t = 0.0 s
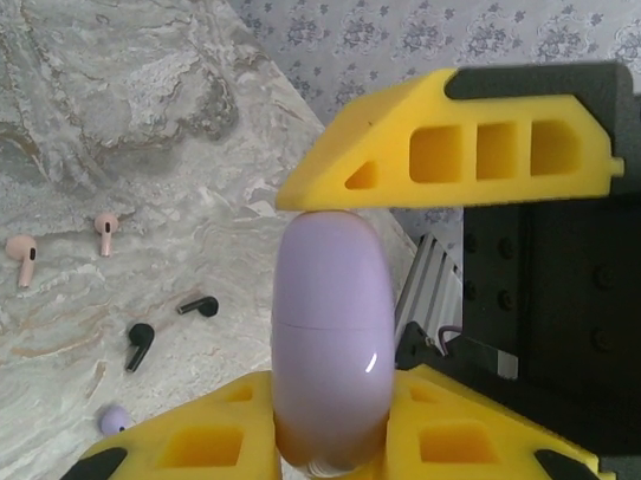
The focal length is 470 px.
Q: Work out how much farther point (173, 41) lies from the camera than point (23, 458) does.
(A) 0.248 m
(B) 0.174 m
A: A
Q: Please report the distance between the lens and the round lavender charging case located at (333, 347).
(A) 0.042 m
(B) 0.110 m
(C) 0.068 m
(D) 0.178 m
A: C
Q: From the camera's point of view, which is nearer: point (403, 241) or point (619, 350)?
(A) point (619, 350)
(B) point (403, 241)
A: A
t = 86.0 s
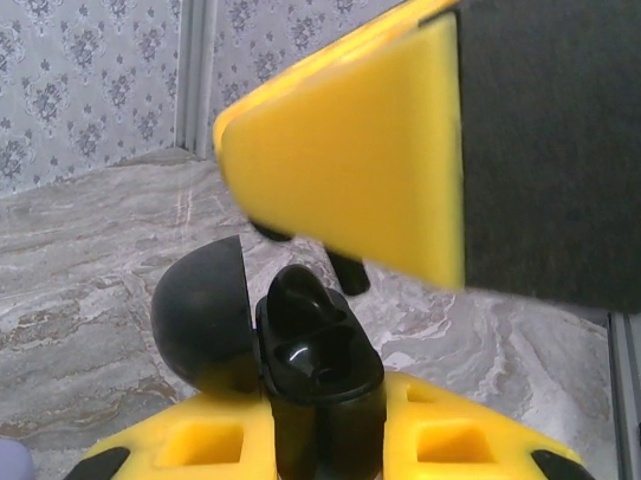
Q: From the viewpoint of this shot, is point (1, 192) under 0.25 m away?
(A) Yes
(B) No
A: B
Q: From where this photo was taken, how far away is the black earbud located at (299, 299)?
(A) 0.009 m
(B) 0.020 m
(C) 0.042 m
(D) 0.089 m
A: D
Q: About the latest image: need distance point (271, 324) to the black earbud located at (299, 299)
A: 0.007 m
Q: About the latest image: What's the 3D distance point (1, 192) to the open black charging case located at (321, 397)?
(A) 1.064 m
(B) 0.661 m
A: B
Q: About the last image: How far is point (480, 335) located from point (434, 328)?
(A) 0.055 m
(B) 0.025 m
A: A
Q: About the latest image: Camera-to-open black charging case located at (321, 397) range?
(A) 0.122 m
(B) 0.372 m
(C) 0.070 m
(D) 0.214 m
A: C
